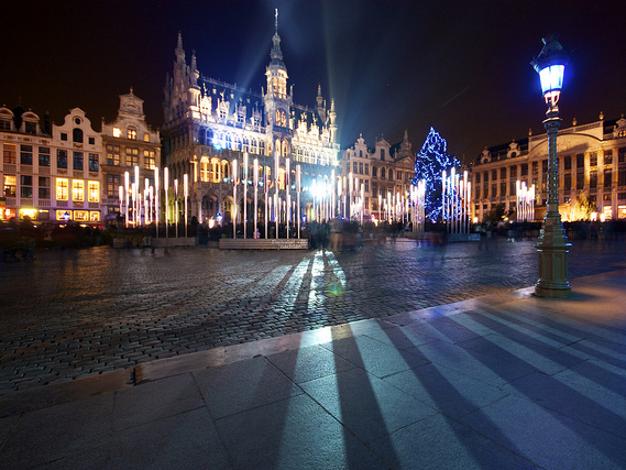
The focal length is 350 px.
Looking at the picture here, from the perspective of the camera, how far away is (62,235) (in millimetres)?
21748

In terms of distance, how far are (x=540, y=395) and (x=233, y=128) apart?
54.3 meters

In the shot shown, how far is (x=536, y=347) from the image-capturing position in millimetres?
3656

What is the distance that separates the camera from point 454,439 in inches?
82.4

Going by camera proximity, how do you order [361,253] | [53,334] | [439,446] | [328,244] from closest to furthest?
[439,446], [53,334], [361,253], [328,244]

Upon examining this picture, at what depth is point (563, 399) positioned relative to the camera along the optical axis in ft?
8.31

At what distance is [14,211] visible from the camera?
3948 cm

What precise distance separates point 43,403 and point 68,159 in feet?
160

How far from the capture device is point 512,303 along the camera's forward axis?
5.77 m

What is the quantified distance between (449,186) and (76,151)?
42.3 m

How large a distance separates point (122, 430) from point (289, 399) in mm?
1116

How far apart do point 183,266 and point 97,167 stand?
3928cm

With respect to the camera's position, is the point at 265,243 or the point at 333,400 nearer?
the point at 333,400

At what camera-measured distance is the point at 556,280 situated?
20.1 feet

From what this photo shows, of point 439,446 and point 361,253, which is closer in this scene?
point 439,446

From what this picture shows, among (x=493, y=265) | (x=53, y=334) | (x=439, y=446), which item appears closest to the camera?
(x=439, y=446)

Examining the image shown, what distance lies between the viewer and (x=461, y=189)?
95.6 ft

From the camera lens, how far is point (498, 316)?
16.2ft

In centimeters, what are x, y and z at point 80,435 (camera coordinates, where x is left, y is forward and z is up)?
(148, 230, -128)

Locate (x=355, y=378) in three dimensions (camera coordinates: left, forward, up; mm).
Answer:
(-373, 3012, -1232)

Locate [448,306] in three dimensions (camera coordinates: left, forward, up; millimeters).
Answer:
(-2226, 5679, -1173)

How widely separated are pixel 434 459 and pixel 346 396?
856 mm

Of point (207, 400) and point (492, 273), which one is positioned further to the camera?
point (492, 273)
